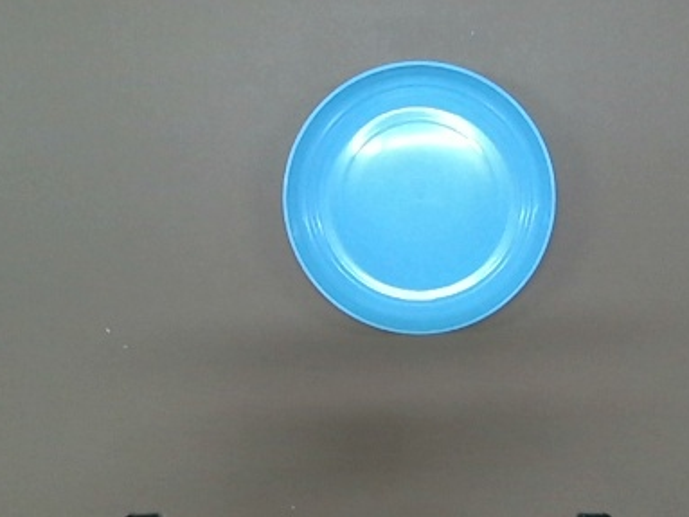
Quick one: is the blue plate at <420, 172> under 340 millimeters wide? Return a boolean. True
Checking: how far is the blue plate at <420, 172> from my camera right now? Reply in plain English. It's about 520 millimeters away.
